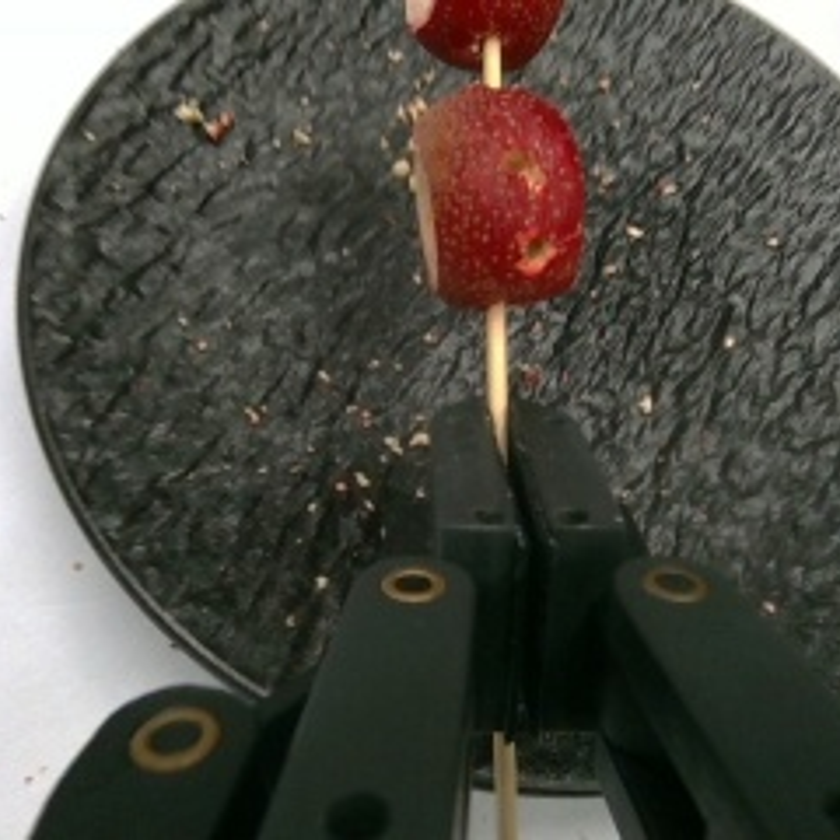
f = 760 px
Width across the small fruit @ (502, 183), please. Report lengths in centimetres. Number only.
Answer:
2
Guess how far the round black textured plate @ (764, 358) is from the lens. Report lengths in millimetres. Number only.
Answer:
175
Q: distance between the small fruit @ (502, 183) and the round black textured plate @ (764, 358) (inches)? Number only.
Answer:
4
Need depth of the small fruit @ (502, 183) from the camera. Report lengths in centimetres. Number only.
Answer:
9
